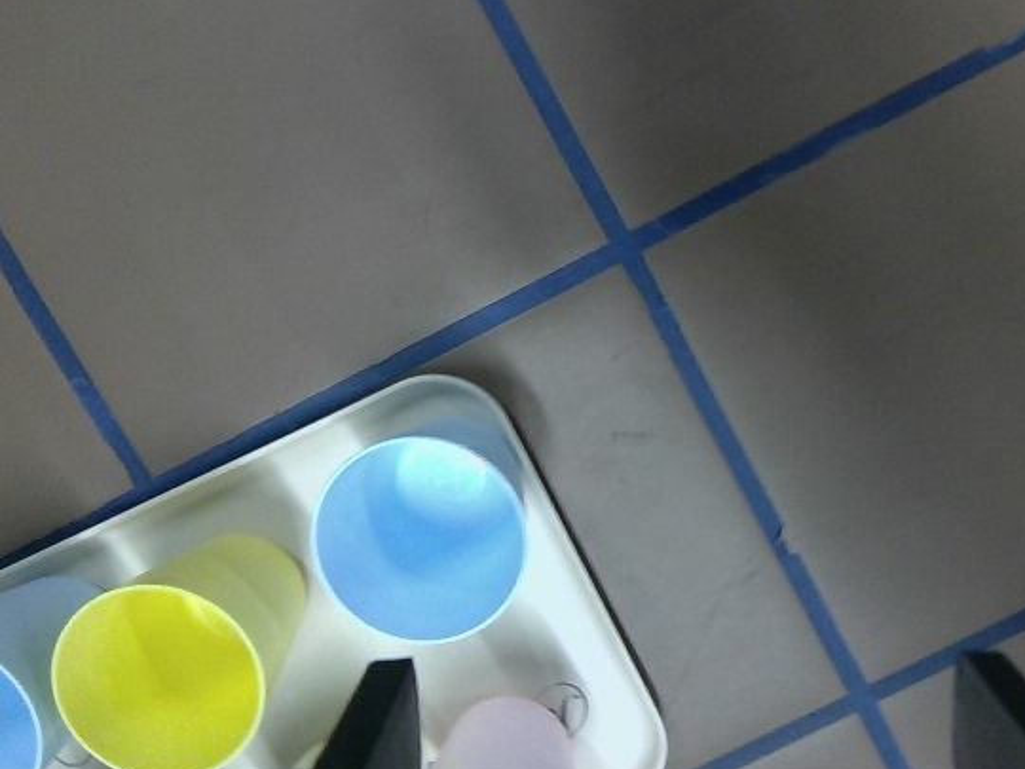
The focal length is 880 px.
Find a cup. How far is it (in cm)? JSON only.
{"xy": [166, 667], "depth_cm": 35.4}
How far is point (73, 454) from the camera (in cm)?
39.2
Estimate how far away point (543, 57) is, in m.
0.374
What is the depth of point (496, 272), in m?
0.386
